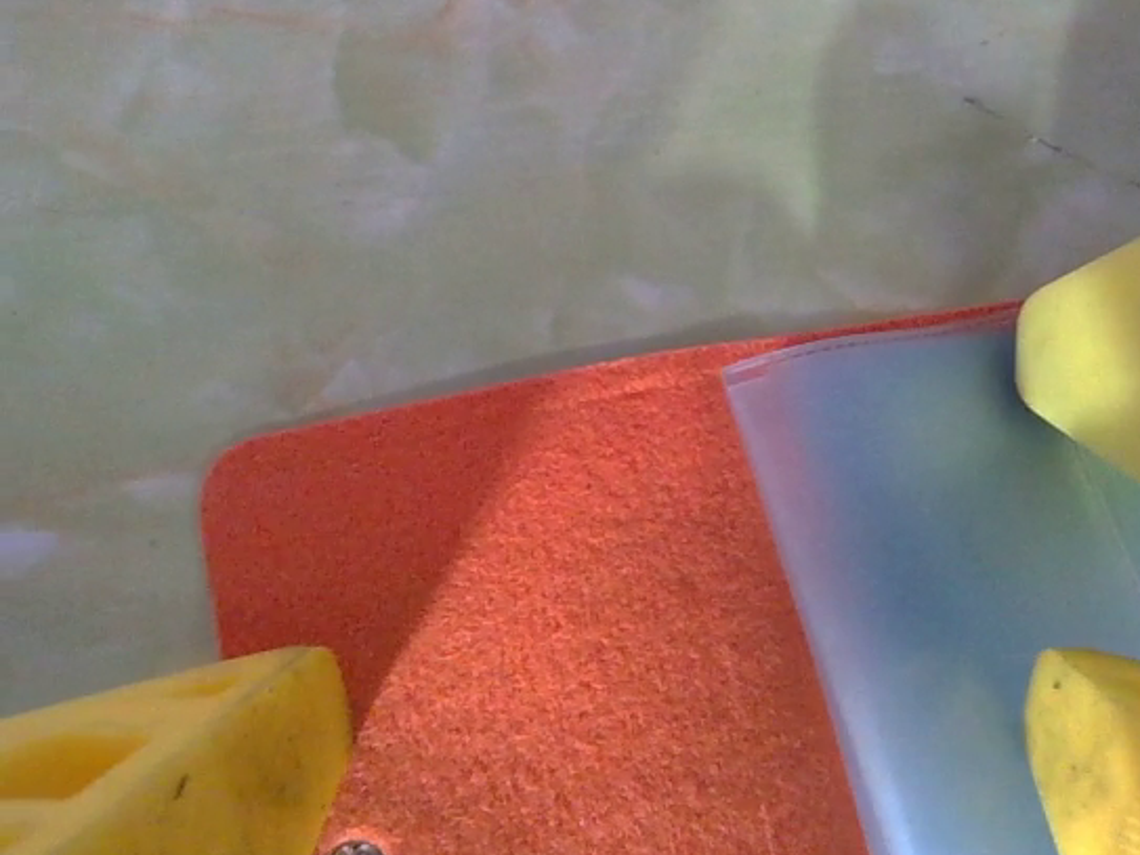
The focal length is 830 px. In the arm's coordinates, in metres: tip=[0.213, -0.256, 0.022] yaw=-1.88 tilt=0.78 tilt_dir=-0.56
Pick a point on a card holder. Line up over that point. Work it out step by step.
Card holder: pixel (546, 593)
Where the gripper would land: (664, 634)
Gap right in the picture: about -0.014 m
Gap up in the picture: about 0.005 m
Picture right, in the arm's axes = (cos(yaw), sin(yaw)) = (cos(-1.88), sin(-1.88)) = (-0.304, -0.953)
Picture up, in the arm's axes = (-sin(yaw), cos(yaw)) = (0.953, -0.304)
Move = gap right * picture right + gap up * picture up = -0.014 * (-0.304, -0.953) + 0.005 * (0.953, -0.304) = (0.009, 0.012) m
Goal = tip + move = (0.213, -0.256) + (0.009, 0.012) = (0.222, -0.244) m
Length of the move = sqrt(0.009^2 + 0.012^2) = 0.015 m
Lined up already (within 0.02 m)? 0.015 < 0.02, so yes
